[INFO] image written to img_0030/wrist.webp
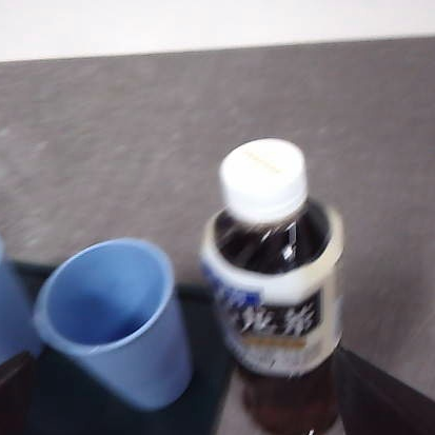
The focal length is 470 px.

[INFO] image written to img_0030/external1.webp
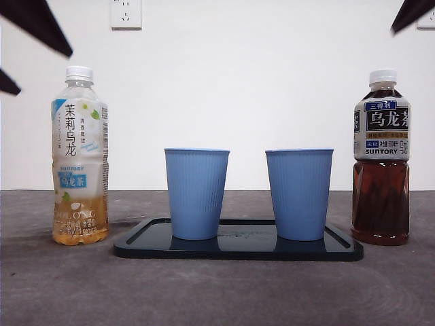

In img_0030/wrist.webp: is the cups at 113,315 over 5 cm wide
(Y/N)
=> Y
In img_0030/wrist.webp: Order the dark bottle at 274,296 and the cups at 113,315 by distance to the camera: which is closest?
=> Of the dark bottle at 274,296 and the cups at 113,315, the lower depth value goes to the dark bottle.
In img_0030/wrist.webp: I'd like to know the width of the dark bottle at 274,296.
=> The real width of the dark bottle at 274,296 is roughly 5.3 cm.
